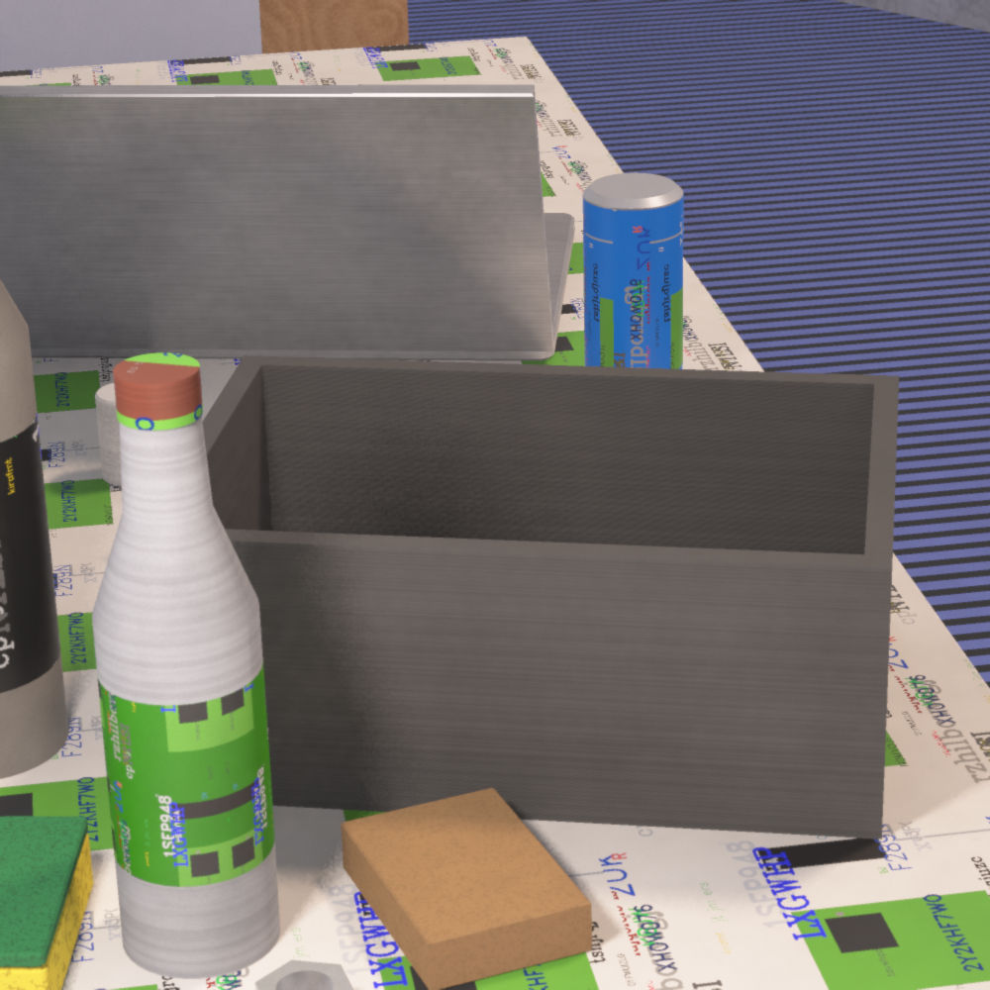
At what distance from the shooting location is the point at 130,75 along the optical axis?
85.76 inches

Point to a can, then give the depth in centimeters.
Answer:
(633, 271), 143.7 centimeters

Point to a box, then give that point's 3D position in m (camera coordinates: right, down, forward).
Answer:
[465,888], at (-0.011, 0.148, 1.029)

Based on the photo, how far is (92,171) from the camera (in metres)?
1.469

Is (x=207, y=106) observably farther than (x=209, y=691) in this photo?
Yes

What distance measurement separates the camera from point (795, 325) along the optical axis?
11.548ft

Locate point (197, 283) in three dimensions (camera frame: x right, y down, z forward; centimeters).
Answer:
(-16.8, -11.9, 154.5)

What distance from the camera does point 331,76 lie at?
2161 mm

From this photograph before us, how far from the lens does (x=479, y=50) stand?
2.222 m

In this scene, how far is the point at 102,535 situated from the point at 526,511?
239 mm

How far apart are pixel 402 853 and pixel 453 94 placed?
0.490 meters

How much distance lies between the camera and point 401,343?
1.581 m

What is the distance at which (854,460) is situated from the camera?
1.235 metres

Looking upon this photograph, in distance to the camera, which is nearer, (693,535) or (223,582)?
(223,582)

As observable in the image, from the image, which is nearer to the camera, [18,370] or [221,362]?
[18,370]

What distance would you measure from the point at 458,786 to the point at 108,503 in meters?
0.371

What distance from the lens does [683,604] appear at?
1.066 metres

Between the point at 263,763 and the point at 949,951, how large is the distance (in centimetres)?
26.4

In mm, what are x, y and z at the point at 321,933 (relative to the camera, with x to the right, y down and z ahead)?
(-66, 167, 1043)
